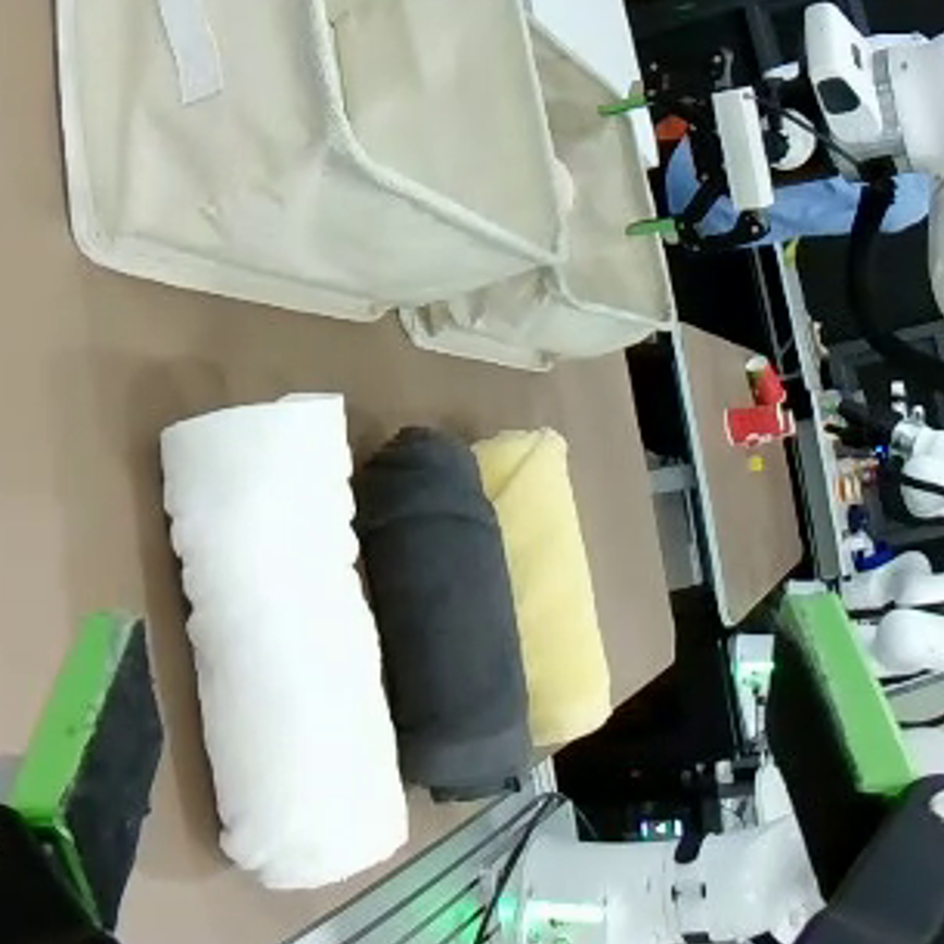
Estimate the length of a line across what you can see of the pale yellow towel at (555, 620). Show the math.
Actual size ≈ 21.0 cm
Endpoints: (518, 431), (578, 735)
Size in the image = √((578 − 518)² + (735 − 431)²) = 310 px
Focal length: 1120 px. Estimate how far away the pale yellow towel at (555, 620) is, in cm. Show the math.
Distance = focal length × actual size ÷ size in the image = 1120 × 21.0 ÷ 310 = 75.9 cm
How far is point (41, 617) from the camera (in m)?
0.400
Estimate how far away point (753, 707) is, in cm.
204.9
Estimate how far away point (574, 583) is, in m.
0.737
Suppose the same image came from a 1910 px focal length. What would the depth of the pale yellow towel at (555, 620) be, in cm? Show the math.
Distance = focal length × actual size ÷ size in the image = 1910 × 21.0 ÷ 310 = 129.4 cm
